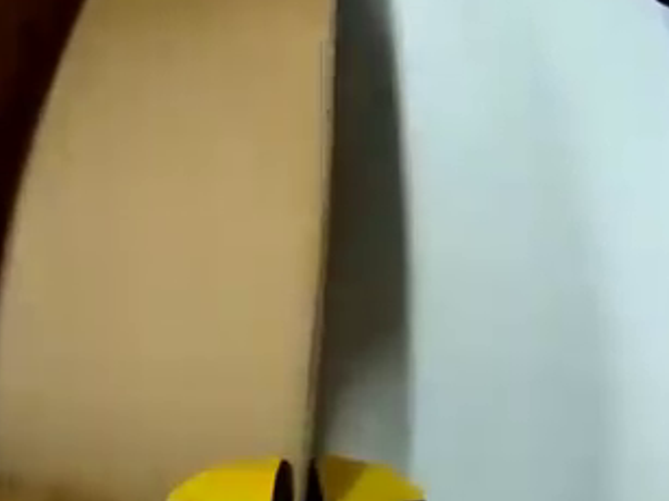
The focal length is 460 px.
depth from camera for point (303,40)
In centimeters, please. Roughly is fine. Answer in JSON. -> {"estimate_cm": 19}
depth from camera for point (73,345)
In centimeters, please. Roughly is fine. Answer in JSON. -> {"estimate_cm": 15}
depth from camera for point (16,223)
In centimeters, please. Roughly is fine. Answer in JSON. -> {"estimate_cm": 16}
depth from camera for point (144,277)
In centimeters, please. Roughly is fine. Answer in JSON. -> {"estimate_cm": 16}
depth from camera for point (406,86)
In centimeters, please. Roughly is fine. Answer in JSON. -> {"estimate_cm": 19}
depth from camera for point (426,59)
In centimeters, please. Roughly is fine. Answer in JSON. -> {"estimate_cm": 19}
